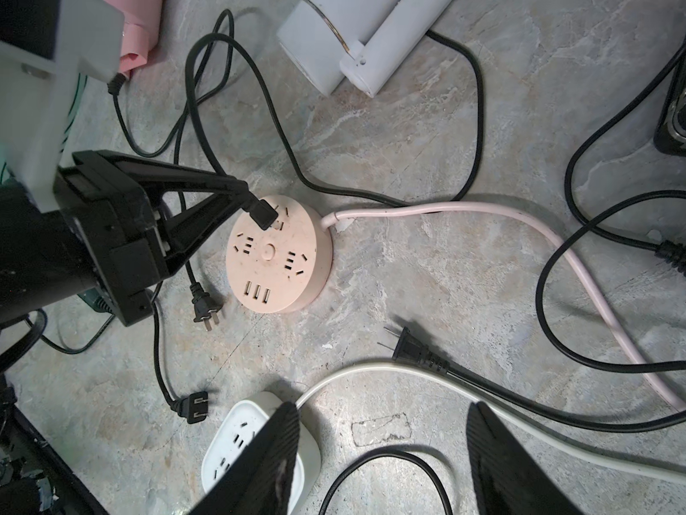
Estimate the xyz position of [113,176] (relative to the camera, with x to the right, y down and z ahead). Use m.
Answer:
(-0.115, -0.039, 0.162)

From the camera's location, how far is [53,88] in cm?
13.5

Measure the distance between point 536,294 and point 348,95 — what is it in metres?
0.255

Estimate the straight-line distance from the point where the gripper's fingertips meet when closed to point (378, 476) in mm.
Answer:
200

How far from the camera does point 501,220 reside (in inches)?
8.94

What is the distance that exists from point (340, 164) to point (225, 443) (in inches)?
10.78

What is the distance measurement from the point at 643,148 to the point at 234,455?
0.413 meters

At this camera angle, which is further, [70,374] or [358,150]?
[70,374]

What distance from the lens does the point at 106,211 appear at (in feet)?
0.472

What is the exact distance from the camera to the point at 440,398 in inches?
9.18

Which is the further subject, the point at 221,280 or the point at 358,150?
the point at 221,280

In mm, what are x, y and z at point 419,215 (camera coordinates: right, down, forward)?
(72, -36, 258)

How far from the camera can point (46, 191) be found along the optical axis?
0.144 m

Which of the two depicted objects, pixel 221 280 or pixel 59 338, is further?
pixel 59 338

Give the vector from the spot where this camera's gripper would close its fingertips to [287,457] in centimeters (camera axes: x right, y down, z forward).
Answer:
(-3.0, 1.1, 0.3)

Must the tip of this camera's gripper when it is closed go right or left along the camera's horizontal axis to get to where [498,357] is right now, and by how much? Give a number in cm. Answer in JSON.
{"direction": "right", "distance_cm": 11.2}

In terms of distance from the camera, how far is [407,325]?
9.95 inches

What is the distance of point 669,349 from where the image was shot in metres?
0.170

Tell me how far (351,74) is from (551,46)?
0.174 m

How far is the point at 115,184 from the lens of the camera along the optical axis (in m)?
0.156

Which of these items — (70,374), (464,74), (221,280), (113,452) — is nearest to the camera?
(464,74)

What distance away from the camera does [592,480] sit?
0.183m

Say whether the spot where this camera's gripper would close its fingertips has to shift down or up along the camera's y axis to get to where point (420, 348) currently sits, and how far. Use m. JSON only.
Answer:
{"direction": "down", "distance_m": 0.020}

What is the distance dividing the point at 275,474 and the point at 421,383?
7.15 inches

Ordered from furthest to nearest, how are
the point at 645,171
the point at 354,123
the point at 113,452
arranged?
the point at 113,452
the point at 354,123
the point at 645,171

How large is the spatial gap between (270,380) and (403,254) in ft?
0.597

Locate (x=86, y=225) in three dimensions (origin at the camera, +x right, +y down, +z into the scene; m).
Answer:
(-0.110, -0.013, 0.140)
